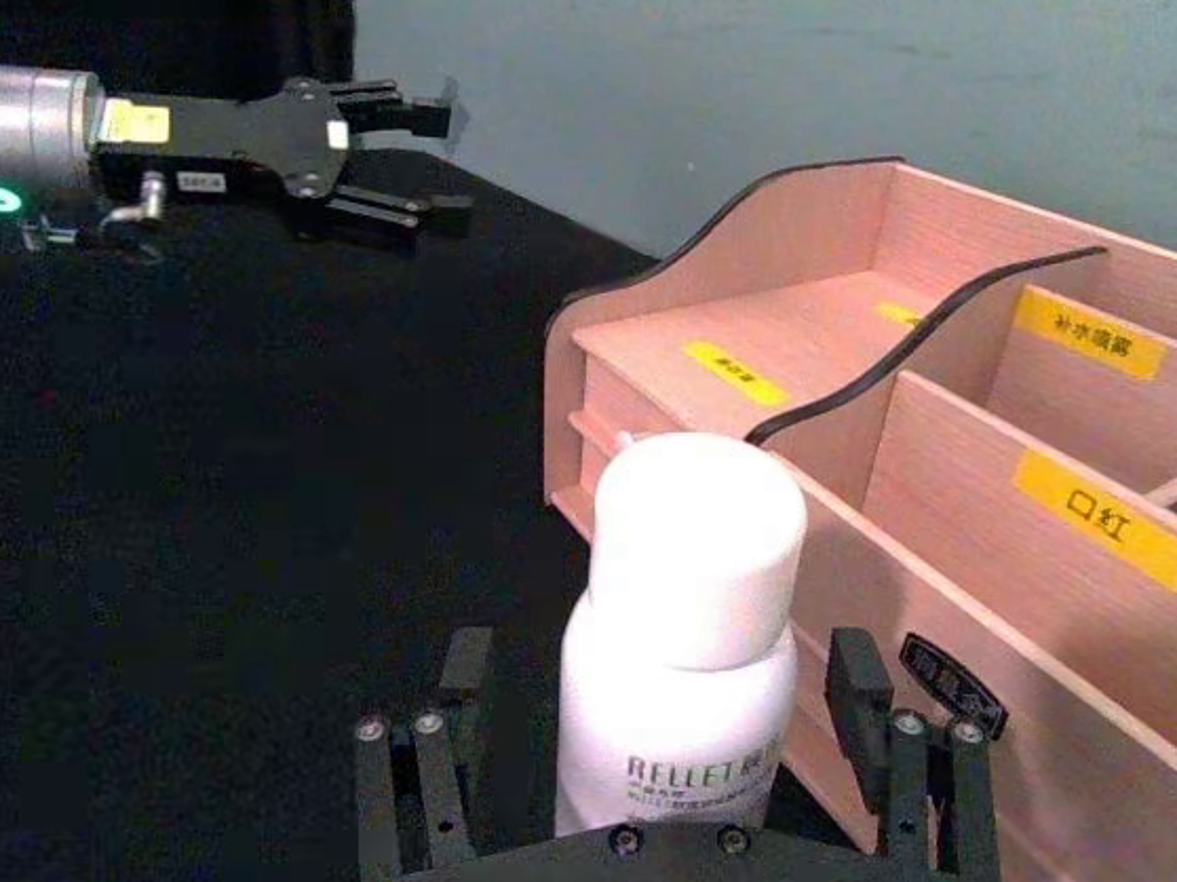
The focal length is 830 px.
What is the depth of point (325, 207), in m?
0.34
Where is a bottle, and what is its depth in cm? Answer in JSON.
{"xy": [678, 684], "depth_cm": 13.6}
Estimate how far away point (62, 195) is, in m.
0.33
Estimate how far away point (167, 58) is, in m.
0.86
